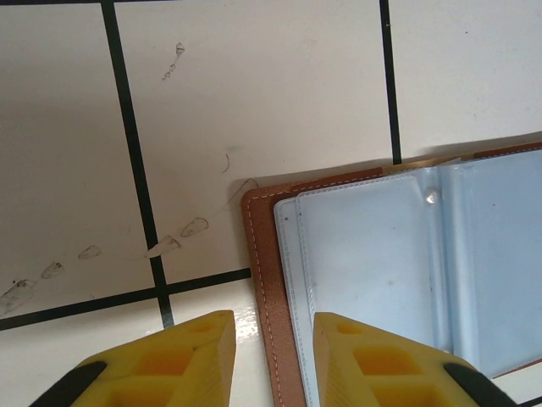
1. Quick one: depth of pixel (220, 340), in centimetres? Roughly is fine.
Approx. 7 cm.
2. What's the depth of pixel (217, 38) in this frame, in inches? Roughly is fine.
Approx. 5 in.
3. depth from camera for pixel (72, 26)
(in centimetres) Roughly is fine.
Approx. 11 cm.
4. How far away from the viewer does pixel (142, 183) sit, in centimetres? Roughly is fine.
Approx. 12 cm.
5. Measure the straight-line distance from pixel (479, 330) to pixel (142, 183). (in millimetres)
Approx. 155 mm.
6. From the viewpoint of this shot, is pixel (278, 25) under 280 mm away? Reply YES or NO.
YES.
